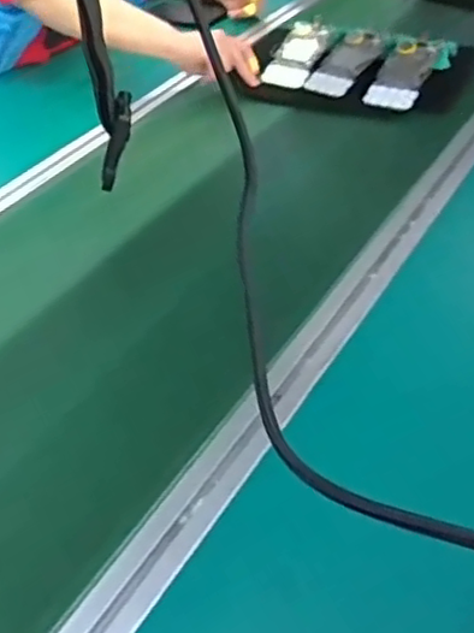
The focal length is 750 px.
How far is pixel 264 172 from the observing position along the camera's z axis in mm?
978

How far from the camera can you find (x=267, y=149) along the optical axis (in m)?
0.992

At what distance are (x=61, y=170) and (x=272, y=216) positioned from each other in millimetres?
277

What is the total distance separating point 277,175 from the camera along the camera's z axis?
38.87 inches

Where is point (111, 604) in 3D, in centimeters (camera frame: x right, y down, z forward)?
(-8.4, 18.5, 53.1)

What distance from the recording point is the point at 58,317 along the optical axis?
0.772 metres

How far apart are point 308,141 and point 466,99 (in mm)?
264

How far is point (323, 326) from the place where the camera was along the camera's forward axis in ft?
2.354

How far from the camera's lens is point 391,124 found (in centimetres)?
106.7

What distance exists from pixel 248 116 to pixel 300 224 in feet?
0.577

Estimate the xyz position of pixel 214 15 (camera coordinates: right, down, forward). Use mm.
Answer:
(-44, -615, 1444)

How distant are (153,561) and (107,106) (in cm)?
34.9

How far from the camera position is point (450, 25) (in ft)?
4.797

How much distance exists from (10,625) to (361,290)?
419 millimetres

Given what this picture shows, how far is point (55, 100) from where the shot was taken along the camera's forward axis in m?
1.313

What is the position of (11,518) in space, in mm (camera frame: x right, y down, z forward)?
(-167, 144, 580)

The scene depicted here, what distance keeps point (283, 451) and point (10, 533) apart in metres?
0.353

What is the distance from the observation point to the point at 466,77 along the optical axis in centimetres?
112.1
